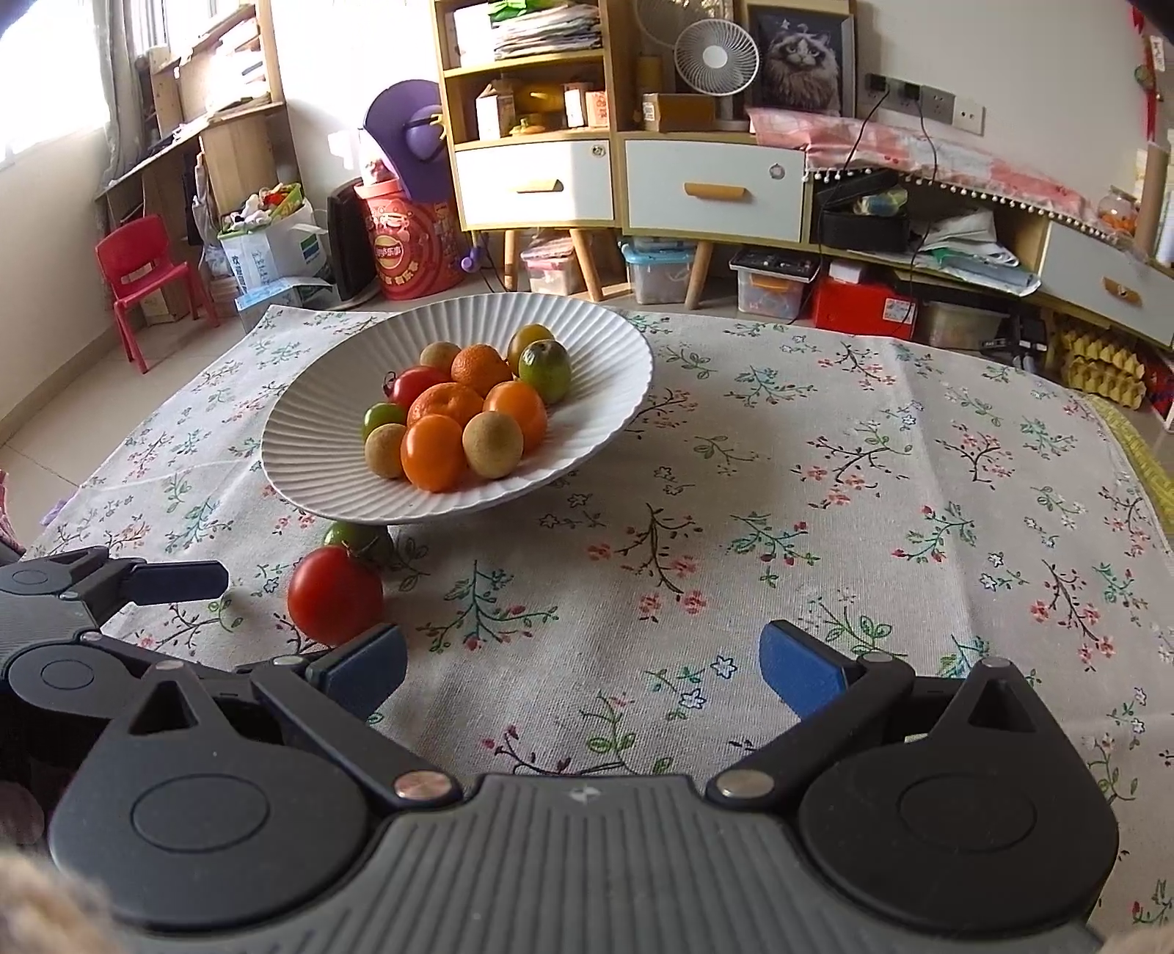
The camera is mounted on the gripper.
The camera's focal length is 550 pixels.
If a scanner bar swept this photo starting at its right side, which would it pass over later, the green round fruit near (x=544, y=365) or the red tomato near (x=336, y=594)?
the red tomato
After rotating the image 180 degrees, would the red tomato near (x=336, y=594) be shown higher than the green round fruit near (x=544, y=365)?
yes
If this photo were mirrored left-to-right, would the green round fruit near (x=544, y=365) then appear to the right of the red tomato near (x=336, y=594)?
no
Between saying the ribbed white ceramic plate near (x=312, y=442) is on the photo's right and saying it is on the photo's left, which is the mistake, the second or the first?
the first
